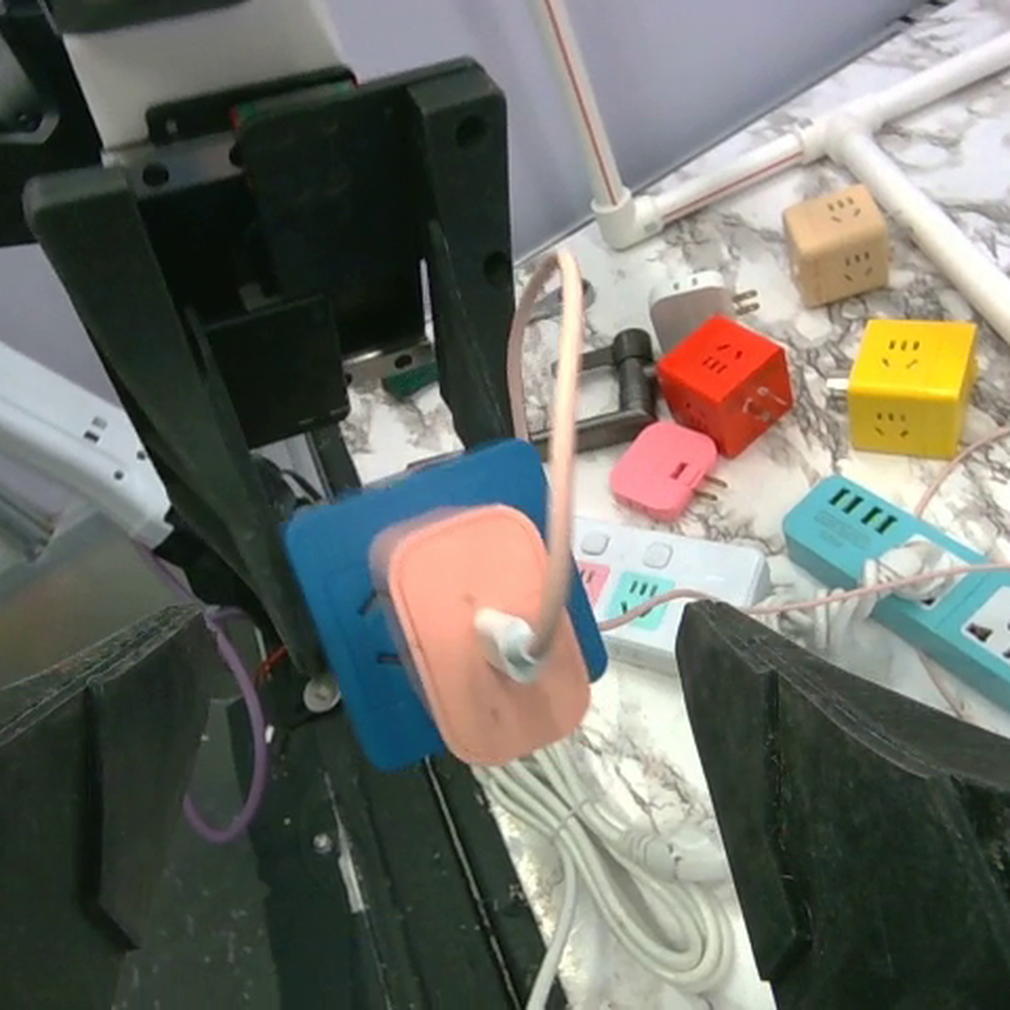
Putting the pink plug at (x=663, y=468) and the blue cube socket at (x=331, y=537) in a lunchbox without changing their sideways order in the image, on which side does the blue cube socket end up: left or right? left
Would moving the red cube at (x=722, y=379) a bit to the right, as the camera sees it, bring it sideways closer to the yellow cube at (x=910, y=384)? yes
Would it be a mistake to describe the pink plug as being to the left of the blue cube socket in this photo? yes
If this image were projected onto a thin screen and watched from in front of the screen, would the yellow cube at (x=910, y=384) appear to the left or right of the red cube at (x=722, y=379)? right
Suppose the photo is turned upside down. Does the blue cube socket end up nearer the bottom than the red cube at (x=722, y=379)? no
